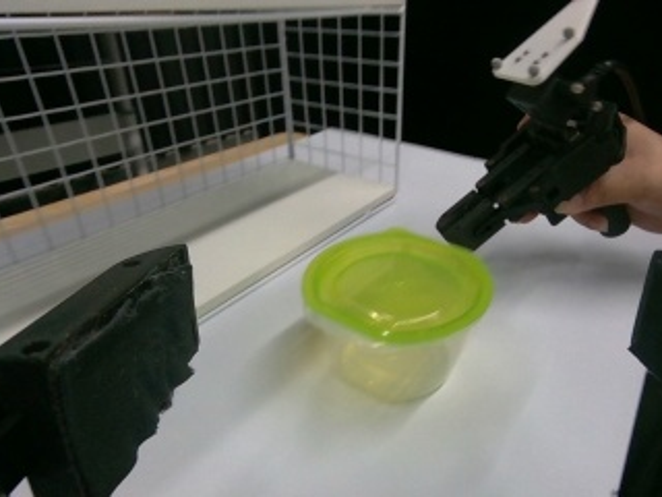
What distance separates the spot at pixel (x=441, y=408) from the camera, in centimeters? About 24.4 centimeters.
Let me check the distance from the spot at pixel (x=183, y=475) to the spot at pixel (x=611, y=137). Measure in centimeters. About 30.8 centimeters.
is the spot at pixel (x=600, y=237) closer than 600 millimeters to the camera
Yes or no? Yes.
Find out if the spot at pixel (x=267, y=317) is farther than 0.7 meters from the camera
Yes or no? No.
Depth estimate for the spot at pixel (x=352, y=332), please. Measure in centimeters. About 21.3 centimeters.
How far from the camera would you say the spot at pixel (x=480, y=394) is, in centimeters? About 25.1 centimeters.
